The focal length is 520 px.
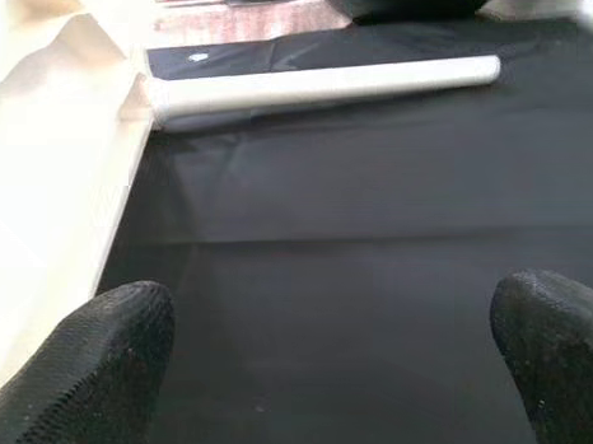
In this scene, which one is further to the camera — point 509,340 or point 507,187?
point 507,187

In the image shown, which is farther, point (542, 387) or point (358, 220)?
point (358, 220)

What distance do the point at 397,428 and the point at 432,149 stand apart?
281mm

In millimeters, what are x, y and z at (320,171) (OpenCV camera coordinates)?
(20, -42, 434)

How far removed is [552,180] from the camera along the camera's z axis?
388 millimetres

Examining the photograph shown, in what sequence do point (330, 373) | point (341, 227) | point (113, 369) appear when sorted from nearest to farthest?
point (113, 369)
point (330, 373)
point (341, 227)

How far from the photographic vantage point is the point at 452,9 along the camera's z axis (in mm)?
837

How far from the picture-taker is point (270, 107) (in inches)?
21.69

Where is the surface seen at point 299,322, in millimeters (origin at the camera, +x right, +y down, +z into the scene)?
(2, 56, 285)

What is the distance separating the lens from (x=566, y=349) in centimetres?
7.5

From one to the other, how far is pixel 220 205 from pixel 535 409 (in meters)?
0.334

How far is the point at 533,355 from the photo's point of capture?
0.084 metres

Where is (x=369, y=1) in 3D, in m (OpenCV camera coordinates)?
(0.118, -0.353, 0.843)

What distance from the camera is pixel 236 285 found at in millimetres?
317

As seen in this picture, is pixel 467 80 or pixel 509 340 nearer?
pixel 509 340

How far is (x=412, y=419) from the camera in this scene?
0.224 meters

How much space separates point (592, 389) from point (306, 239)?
286mm

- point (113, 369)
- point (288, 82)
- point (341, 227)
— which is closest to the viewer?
point (113, 369)

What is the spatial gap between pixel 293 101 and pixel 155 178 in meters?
0.179

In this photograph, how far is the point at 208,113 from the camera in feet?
1.780

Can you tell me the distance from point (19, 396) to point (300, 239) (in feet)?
0.966

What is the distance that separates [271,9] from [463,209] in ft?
2.945

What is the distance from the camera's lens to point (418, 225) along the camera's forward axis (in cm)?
35.4
